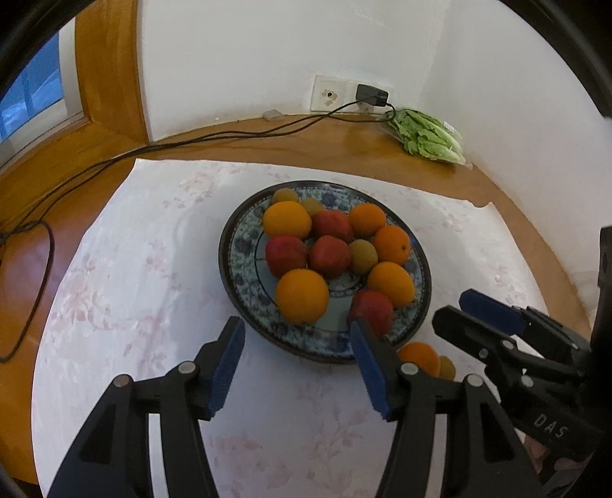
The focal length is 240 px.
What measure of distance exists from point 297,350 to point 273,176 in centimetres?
20.8

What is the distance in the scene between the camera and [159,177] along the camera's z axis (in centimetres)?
24.2

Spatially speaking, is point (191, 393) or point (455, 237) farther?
point (455, 237)

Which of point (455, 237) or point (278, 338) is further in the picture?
point (455, 237)

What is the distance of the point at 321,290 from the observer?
14.4cm

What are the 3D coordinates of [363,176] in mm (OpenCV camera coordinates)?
(95, -121, 307)

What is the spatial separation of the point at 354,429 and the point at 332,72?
574mm

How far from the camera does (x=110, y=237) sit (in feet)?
0.582

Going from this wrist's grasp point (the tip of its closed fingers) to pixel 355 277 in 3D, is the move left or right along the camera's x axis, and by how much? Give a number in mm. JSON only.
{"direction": "right", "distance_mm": 47}

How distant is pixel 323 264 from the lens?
6.27 inches

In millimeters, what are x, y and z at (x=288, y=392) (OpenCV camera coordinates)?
(-5, 82, 132)

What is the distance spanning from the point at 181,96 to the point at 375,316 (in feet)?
1.353

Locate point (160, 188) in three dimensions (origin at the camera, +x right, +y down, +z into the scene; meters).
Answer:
(-0.157, -0.085, 0.229)

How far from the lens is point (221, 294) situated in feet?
0.541

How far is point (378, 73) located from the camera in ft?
1.369

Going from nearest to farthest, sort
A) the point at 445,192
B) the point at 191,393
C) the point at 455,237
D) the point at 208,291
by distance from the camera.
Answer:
1. the point at 191,393
2. the point at 208,291
3. the point at 455,237
4. the point at 445,192

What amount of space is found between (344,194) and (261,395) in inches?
7.79

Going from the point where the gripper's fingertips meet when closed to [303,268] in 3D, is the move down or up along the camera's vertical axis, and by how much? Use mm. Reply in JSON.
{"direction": "up", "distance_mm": 31}

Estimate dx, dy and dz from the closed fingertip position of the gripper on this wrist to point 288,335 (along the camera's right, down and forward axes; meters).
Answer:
(-0.005, 0.011, 0.013)

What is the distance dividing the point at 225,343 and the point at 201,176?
0.736 feet

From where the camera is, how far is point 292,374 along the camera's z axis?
0.456 ft

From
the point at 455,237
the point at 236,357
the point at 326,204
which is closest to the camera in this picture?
the point at 236,357

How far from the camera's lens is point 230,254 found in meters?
0.169

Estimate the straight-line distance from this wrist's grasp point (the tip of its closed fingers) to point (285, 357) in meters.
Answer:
0.032

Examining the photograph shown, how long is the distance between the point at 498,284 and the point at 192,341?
331mm

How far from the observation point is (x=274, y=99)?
0.379 m
